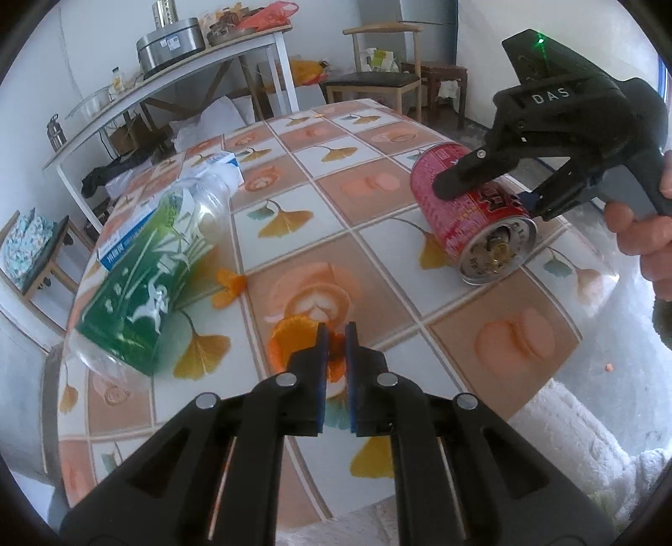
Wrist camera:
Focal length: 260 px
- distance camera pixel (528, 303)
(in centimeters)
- 13.9 cm or so.
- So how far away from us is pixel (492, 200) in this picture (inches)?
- It's roughly 4.7 in from the lens.
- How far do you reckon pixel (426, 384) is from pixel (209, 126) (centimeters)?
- I get 153.5 cm.
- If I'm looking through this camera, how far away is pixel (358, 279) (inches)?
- Depth: 6.9 in.
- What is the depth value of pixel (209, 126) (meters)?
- Close to 1.151 m.
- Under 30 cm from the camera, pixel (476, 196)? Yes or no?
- yes
